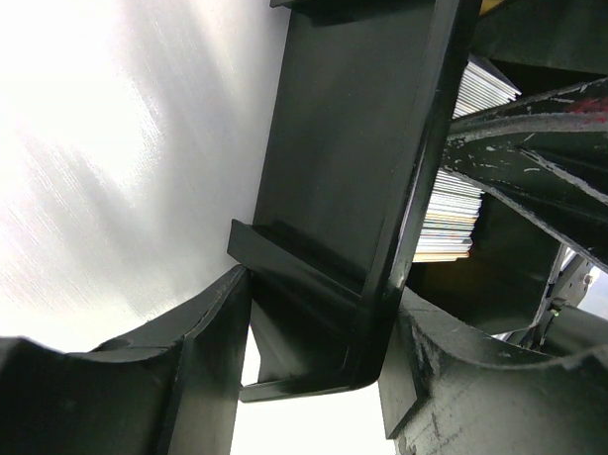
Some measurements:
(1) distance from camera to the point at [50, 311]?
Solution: 0.120 m.
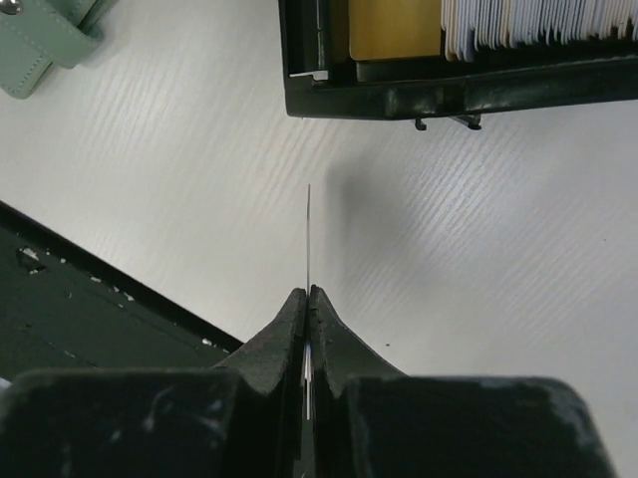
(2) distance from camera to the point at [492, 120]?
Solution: 0.173 m.
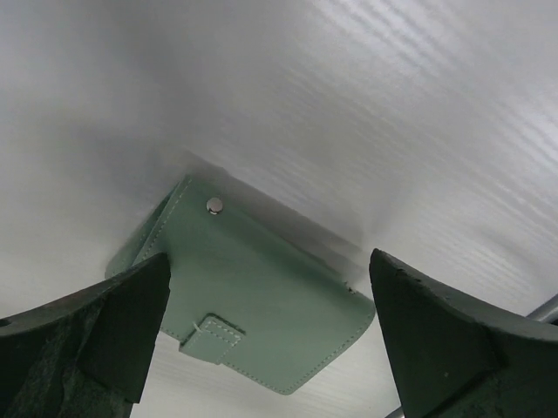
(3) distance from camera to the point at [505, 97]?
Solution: 0.129 m.
